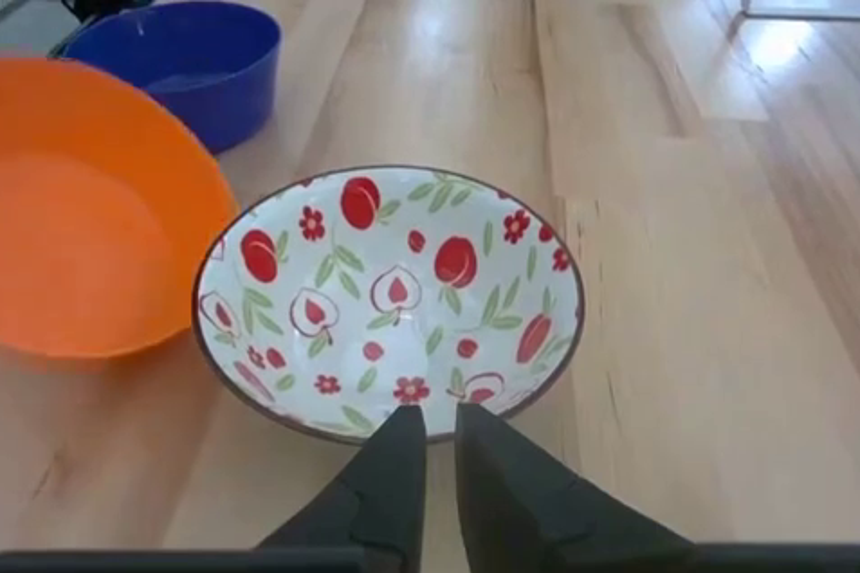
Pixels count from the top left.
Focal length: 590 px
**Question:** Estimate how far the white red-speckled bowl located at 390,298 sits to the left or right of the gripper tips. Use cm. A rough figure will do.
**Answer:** Left 1 cm.

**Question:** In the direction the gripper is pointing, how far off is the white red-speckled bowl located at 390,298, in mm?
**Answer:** ~128 mm.

